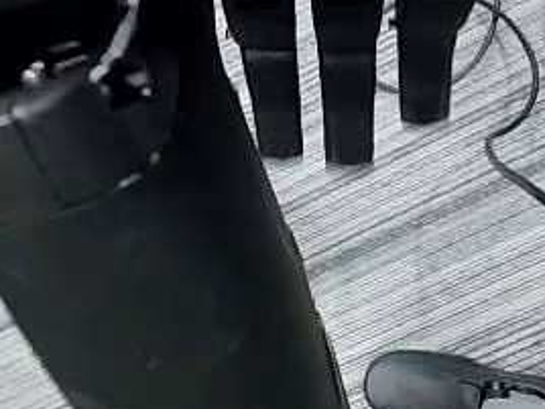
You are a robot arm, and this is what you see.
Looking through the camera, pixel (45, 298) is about 7.1 cm away.
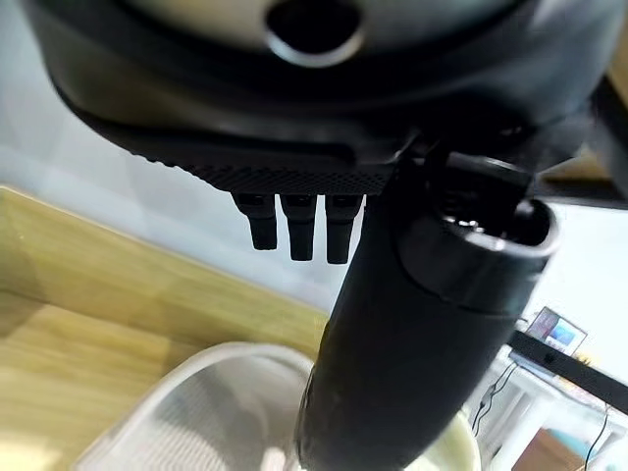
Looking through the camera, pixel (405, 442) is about 6.5 cm away.
